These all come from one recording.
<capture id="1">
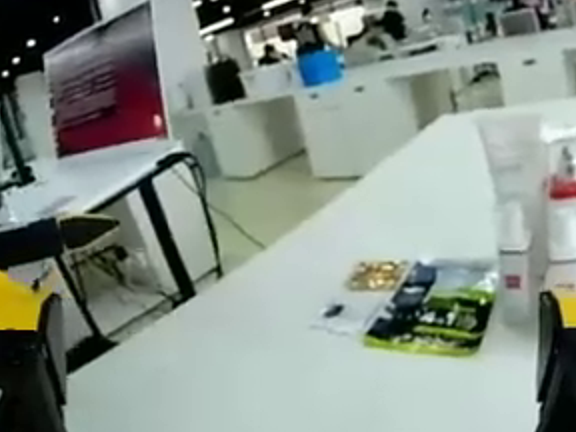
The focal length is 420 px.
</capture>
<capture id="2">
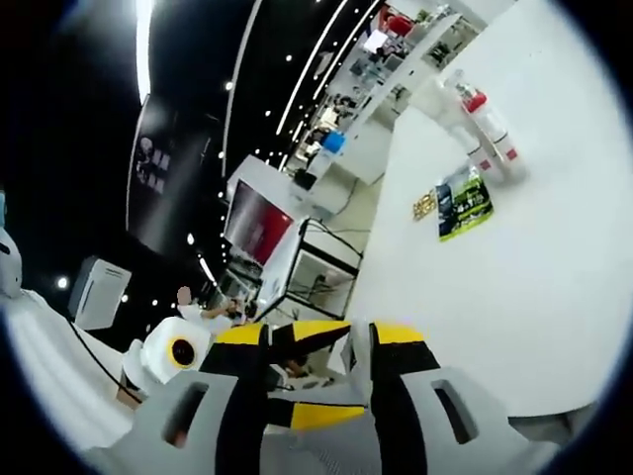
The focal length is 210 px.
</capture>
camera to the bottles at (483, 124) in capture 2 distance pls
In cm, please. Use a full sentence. The distance between the lens and the bottles at (483, 124) in capture 2 is 17.6 centimeters.
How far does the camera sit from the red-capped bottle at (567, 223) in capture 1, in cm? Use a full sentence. The estimated depth of the red-capped bottle at (567, 223) in capture 1 from the camera is 27.2 centimeters.
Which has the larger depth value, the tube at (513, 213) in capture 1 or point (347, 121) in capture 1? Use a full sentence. Between the tube at (513, 213) in capture 1 and point (347, 121) in capture 1, the one lying at greater depth is point (347, 121) in capture 1.
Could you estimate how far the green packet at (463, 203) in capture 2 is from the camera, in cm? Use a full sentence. Along the camera's viewing axis, the green packet at (463, 203) in capture 2 is 29.9 centimeters out.
